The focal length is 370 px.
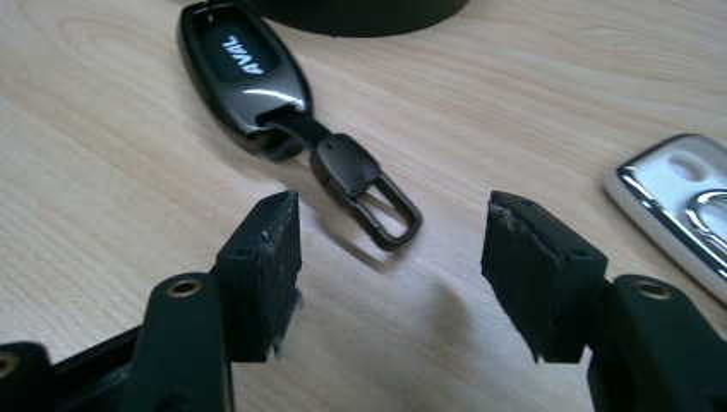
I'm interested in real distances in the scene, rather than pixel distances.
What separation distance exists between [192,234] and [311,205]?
40 millimetres

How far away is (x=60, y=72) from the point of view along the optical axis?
160 mm

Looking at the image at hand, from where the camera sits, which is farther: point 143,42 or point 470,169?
point 143,42

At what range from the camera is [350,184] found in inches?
4.66

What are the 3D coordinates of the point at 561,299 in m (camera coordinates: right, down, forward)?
(0.037, 0.017, 0.069)

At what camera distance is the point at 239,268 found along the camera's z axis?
0.07 meters

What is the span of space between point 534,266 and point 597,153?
4.04 inches

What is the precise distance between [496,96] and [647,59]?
0.294 feet

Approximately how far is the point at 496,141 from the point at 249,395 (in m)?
0.13

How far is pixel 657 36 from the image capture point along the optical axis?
0.20m

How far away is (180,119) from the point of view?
0.15 meters

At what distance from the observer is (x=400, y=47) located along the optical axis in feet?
0.59

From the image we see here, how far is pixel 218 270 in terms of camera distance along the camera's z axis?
0.07m

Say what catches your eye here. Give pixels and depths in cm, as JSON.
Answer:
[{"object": "silver key fob", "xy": [686, 206], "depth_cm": 12.3}, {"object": "black key fob", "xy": [244, 69], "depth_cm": 14.6}]

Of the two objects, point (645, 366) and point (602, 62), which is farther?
point (602, 62)

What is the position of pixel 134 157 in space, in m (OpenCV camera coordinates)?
(-0.086, -0.018, 0.139)

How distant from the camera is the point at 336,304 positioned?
0.11m

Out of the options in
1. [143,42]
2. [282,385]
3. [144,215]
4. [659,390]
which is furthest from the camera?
[143,42]
